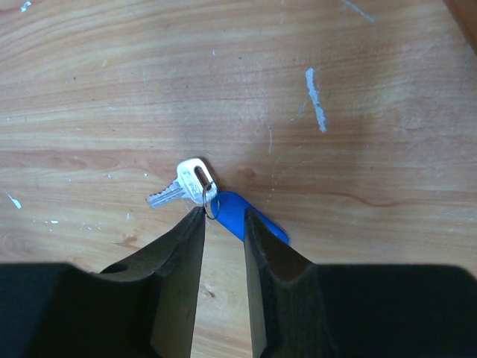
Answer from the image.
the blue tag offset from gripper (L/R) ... 0.4 cm to the right
